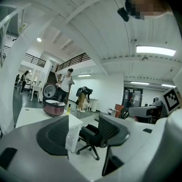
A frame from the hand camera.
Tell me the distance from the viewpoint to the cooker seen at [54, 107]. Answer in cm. I'd say 56 centimetres.
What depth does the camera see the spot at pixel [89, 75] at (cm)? Close to 348 centimetres.
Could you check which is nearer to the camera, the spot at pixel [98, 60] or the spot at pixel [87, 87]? The spot at pixel [98, 60] is the nearer one.
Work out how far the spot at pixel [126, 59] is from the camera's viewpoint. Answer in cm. About 174 centimetres.
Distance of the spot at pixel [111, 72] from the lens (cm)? Maybe 328 centimetres.
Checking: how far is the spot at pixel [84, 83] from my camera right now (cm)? 421 centimetres, roughly.
